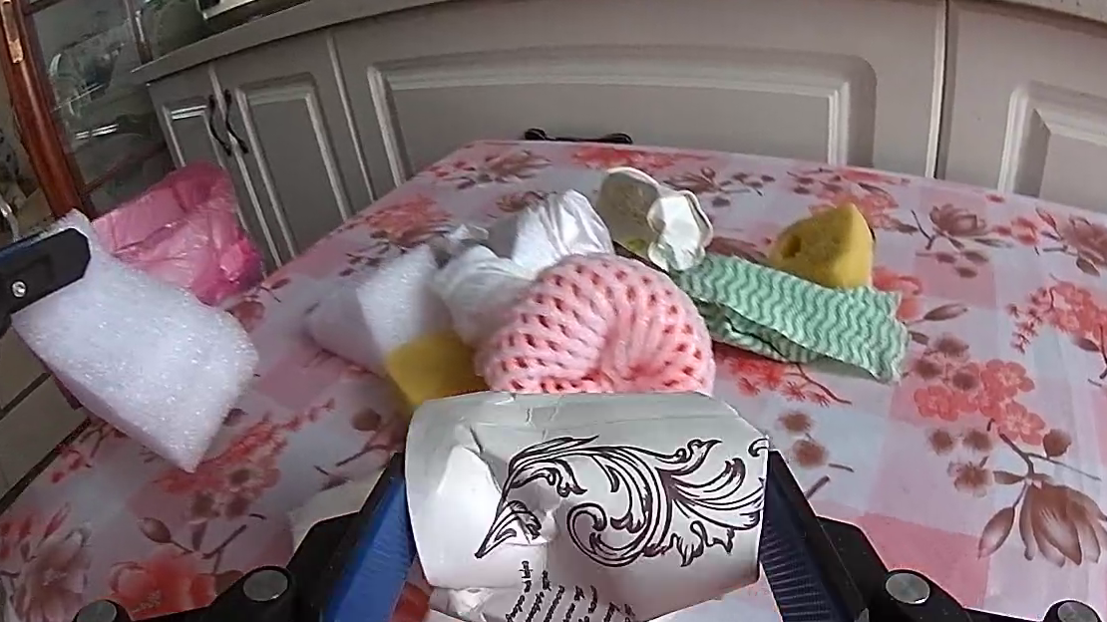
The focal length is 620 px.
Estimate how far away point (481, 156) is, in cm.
61.3
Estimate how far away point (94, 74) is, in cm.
106.9
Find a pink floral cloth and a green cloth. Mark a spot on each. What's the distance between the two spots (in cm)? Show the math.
Pink floral cloth: at (1105, 427), depth ≈ 22.0 cm
Green cloth: at (761, 309), depth ≈ 28.6 cm
Offset in the image plane ≈ 18.2 cm
Depth offset = 28.6 - 22.0 = 6.6 cm
Straight-line distance = √(offset in the image plane² + depth offset²) = √(18.2² + 6.6²) = 19.4 cm
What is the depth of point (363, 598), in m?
0.078
